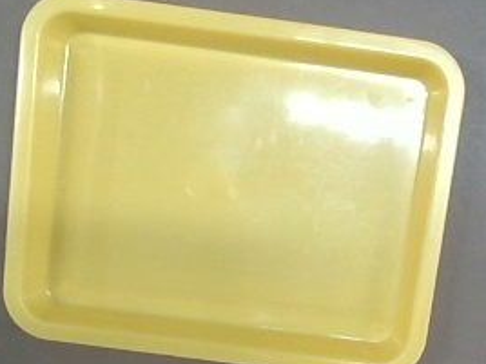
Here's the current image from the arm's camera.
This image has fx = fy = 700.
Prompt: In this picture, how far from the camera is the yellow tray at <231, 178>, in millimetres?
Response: 558 millimetres

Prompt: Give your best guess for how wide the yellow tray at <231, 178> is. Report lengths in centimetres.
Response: 33.0 centimetres

